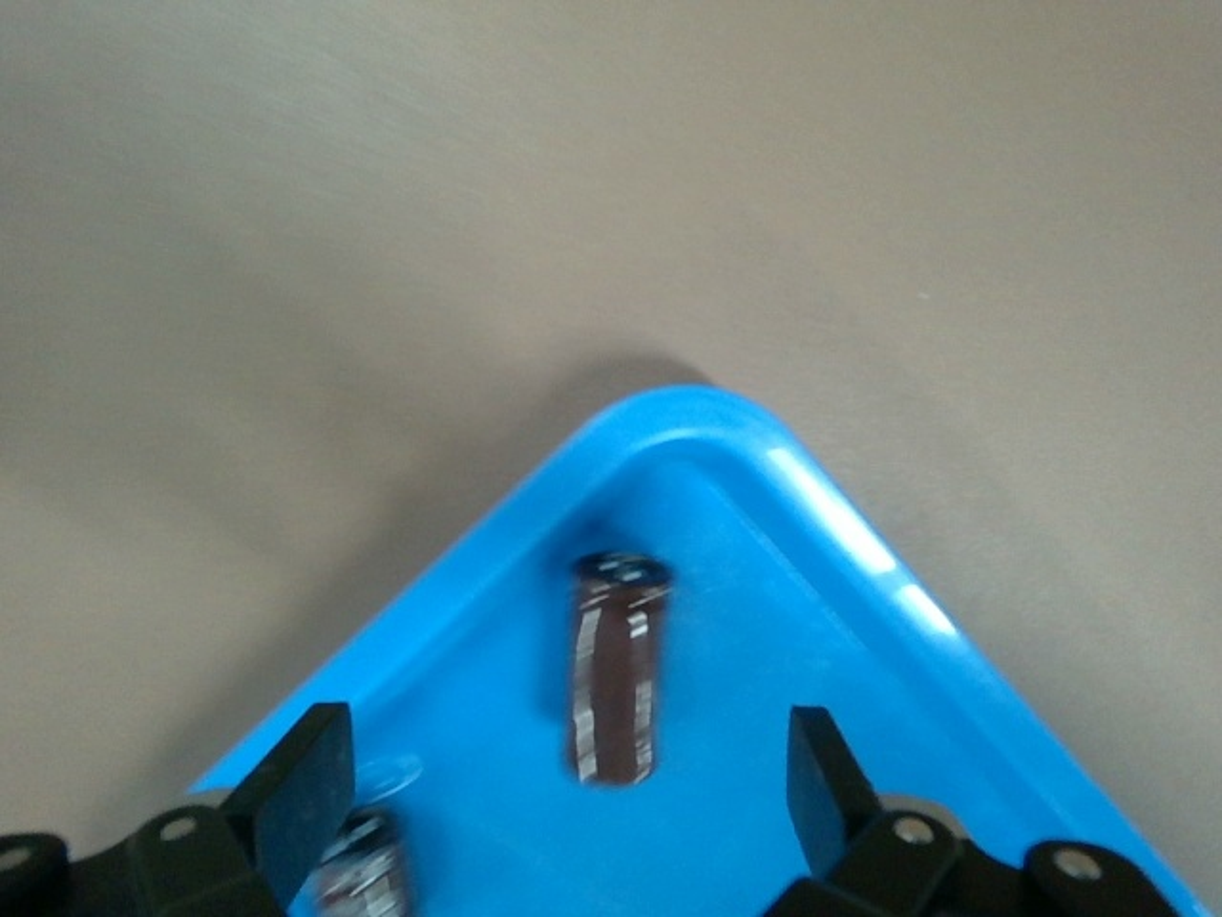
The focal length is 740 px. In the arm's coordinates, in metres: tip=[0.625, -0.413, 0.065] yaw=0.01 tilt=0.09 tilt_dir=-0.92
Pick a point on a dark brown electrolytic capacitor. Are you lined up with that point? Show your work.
Dark brown electrolytic capacitor: at (615, 669)
Where the gripper would land: (571, 680)
Error right in the image: about 0.012 m
Error up in the image: about 0.005 m
Image right, in the arm's axes = (cos(yaw), sin(yaw)) = (cos(0.01), sin(0.01)) = (1.000, 0.010)
Image up, in the arm's axes = (-sin(yaw), cos(yaw)) = (-0.010, 1.000)
Move = error right * image right + error up * image up = 0.012 * (1.000, 0.010) + 0.005 * (-0.010, 1.000) = (0.012, 0.005) m
Goal = tip + move = (0.625, -0.413) + (0.012, 0.005) = (0.637, -0.408) m
Length of the move = sqrt(0.012^2 + 0.005^2) = 0.013 m
Lined up (within 0.02 m)? 0.013 < 0.02, so yes
